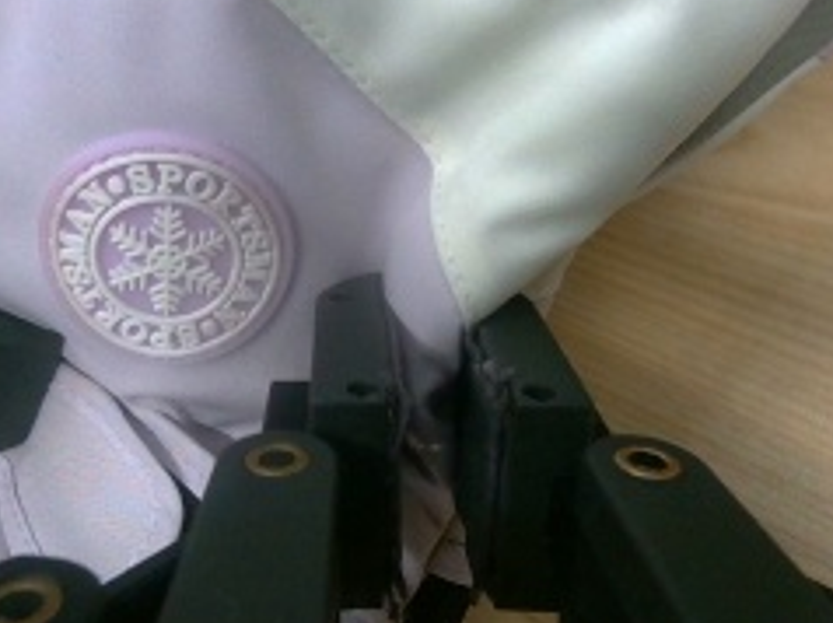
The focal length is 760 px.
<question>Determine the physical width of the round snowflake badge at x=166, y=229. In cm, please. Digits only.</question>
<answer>2.8</answer>
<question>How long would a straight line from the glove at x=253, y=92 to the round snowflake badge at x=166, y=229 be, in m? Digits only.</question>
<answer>0.020</answer>
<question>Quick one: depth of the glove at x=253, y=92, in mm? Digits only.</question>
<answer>86</answer>
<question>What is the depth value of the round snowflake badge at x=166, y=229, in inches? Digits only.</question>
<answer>3.6</answer>
